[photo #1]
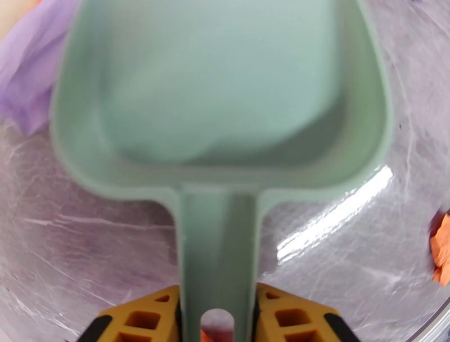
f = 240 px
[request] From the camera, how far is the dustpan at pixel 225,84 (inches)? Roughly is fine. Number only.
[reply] 4
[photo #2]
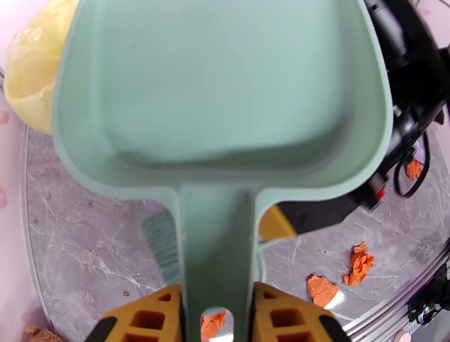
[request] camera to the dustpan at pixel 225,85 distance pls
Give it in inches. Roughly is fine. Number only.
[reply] 4
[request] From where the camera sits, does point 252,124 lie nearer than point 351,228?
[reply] yes
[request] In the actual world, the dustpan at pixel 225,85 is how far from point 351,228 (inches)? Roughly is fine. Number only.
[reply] 16
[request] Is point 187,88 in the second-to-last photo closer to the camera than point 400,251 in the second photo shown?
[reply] yes
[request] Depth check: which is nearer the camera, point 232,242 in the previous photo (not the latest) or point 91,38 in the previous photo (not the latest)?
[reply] point 232,242 in the previous photo (not the latest)
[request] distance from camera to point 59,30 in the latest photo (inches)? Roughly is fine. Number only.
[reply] 8
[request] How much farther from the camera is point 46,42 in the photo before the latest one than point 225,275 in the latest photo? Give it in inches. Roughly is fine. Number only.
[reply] 1
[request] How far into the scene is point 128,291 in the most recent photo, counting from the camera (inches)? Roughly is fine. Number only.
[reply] 13
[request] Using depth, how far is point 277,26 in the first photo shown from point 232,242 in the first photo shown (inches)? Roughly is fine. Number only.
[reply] 4
